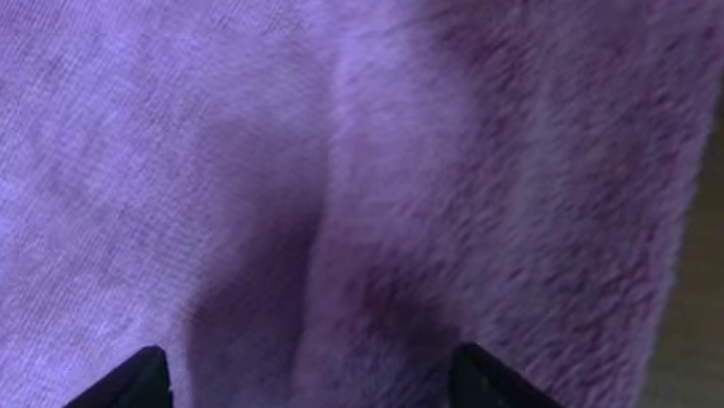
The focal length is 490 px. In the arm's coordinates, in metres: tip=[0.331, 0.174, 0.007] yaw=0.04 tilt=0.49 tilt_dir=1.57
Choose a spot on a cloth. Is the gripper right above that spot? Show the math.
Cloth: at (294, 157)
Spot straight below the gripper: (302, 365)
Offset right in the image ~ -0.002 m
Offset up in the image ~ 0.047 m
Image right, in the arm's axes = (cos(yaw), sin(yaw)) = (cos(0.04), sin(0.04)) = (0.999, 0.040)
Image up, in the arm's axes = (-sin(yaw), cos(yaw)) = (-0.040, 0.999)
Move = offset right * image right + offset up * image up = -0.002 * (0.999, 0.040) + 0.047 * (-0.040, 0.999) = (-0.004, 0.047) m
Goal = tip + move = (0.331, 0.174) + (-0.004, 0.047) = (0.327, 0.221) m
Distance to move = sqrt((-0.004)**2 + 0.047**2) = 0.047 m
Lined up (within 0.02 m)? 0.047 >= 0.02, so no
